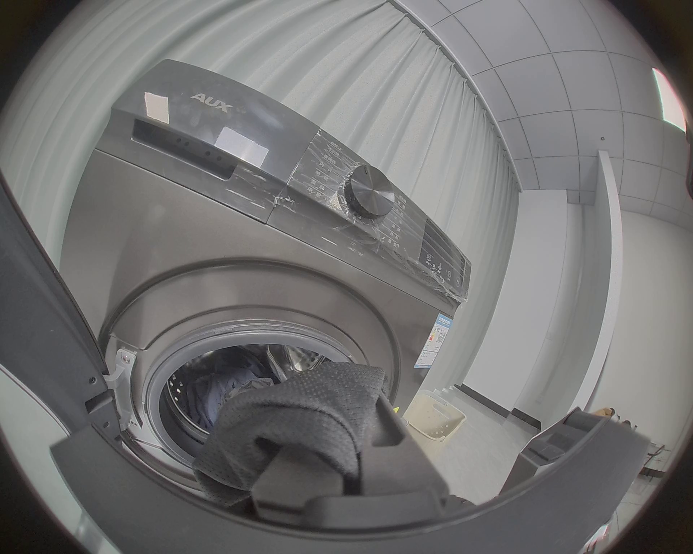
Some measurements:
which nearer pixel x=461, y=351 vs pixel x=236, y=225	Pixel x=236, y=225
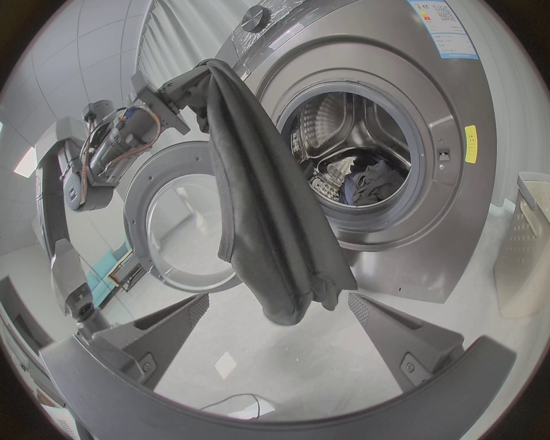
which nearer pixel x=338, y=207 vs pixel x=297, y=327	Pixel x=338, y=207
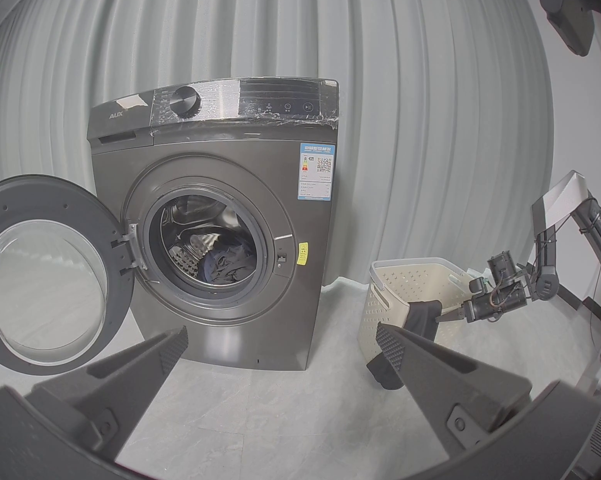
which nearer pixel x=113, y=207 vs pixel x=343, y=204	Pixel x=113, y=207
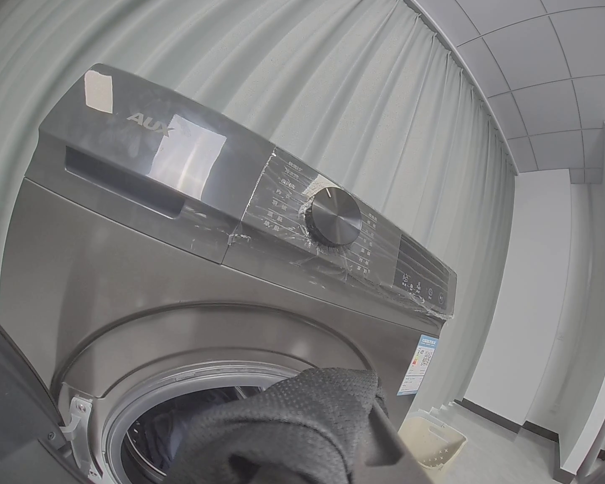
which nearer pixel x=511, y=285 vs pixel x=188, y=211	Pixel x=188, y=211
